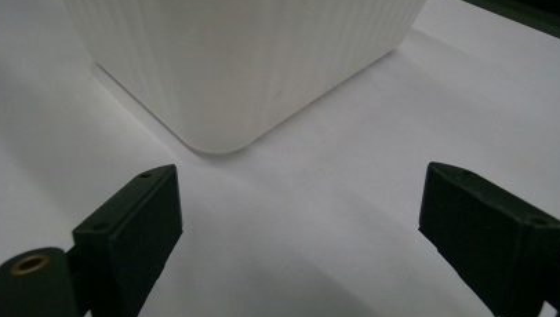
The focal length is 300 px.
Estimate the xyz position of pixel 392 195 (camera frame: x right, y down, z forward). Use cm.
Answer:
(6.1, 2.0, 16.3)

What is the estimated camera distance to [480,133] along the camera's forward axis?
0.695ft

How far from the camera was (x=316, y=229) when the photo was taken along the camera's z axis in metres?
0.14

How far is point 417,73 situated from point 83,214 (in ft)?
0.82

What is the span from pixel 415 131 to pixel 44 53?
0.25 m

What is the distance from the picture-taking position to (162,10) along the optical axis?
0.313 feet

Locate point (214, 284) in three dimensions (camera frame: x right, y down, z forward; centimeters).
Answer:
(-2.6, 5.0, 11.8)

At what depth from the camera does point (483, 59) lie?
0.28 meters

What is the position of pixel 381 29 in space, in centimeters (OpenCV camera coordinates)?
(6.7, -8.6, 19.9)

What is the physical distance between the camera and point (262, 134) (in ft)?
0.53

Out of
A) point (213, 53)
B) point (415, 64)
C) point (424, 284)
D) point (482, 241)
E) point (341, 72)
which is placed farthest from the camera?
point (415, 64)

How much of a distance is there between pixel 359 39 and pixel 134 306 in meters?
0.18

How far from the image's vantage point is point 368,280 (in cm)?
13.0

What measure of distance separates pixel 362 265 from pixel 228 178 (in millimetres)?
75

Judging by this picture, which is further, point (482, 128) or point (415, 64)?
point (415, 64)

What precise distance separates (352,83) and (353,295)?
0.15 m

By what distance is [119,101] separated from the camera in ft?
0.56

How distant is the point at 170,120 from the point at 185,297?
81 millimetres

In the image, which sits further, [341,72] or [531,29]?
[531,29]

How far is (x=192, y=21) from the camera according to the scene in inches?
3.72

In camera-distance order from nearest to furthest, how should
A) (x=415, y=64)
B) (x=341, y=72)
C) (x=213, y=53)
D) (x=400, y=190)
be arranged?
(x=213, y=53) → (x=400, y=190) → (x=341, y=72) → (x=415, y=64)

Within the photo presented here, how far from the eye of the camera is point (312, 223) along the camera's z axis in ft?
0.47

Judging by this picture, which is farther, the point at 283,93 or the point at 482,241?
the point at 283,93
